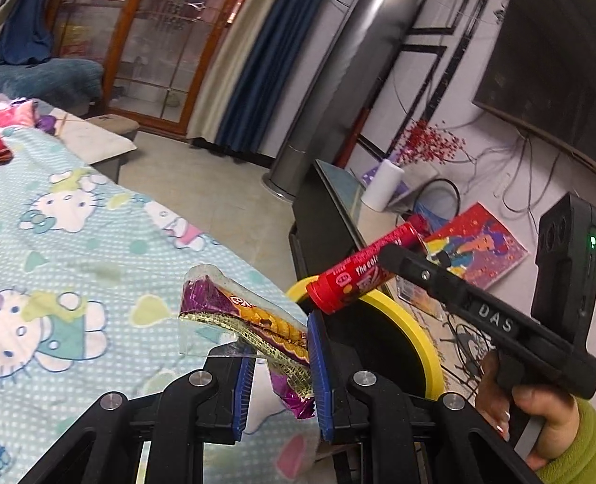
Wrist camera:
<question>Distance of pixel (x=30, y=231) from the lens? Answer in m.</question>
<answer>About 0.20 m from the camera.</answer>
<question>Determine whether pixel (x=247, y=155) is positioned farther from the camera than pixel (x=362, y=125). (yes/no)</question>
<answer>Yes</answer>
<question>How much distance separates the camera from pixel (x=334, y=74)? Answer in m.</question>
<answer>It's about 1.57 m away.</answer>
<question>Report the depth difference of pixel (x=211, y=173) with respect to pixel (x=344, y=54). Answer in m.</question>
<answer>The gap is 0.29 m.</answer>
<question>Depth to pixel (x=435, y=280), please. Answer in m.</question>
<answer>Close to 0.16 m.</answer>
